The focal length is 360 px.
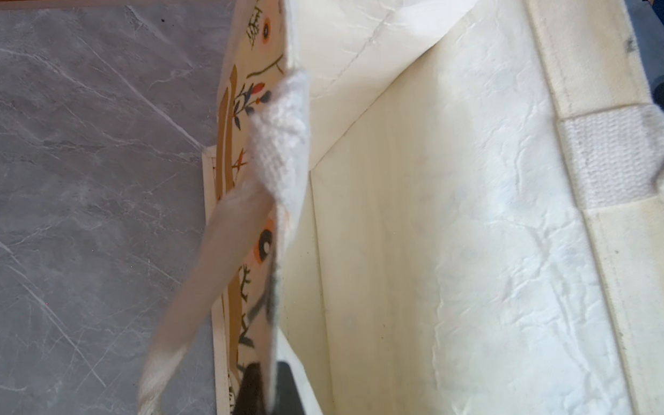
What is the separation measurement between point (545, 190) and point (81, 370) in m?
0.365

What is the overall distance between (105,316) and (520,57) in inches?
14.23

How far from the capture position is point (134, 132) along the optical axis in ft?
1.199

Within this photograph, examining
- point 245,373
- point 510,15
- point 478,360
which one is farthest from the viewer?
point 478,360

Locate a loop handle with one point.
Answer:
(190, 308)

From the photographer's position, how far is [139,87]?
1.249 feet

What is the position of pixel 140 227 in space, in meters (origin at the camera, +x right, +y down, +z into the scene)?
(-0.196, 0.019, 0.341)

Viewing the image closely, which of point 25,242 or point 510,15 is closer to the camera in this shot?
point 510,15

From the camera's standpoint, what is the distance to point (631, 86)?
163 millimetres

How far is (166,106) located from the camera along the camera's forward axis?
1.257 ft

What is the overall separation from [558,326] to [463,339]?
0.137 feet

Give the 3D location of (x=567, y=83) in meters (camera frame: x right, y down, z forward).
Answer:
(0.098, -0.050, 0.169)

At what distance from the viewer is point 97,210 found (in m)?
0.333

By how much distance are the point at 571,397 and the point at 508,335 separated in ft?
0.097

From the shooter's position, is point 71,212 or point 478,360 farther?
point 71,212

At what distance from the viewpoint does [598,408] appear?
0.176 m

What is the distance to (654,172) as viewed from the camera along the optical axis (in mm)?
163

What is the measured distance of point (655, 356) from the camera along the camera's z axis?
0.166 m
